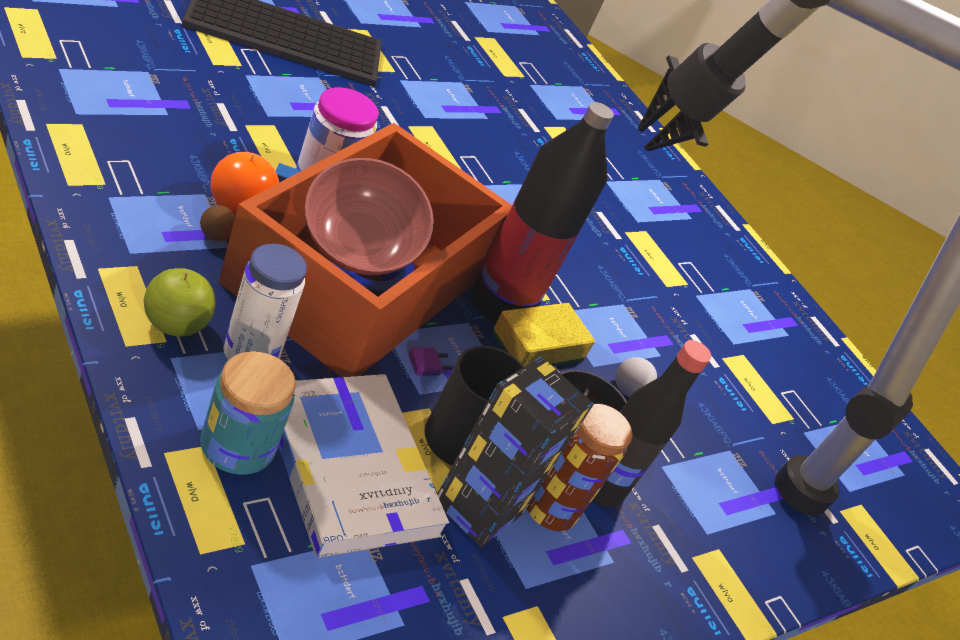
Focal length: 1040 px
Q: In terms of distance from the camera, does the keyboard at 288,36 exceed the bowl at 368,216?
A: yes
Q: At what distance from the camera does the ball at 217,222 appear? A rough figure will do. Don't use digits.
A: one hundred twenty-three centimetres
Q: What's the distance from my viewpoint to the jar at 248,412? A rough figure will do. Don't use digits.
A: ninety-seven centimetres
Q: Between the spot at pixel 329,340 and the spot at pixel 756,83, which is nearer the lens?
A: the spot at pixel 329,340
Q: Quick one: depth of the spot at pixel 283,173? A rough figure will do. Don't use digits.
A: one hundred thirty-six centimetres
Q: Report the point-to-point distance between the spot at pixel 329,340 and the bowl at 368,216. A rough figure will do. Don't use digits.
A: sixteen centimetres
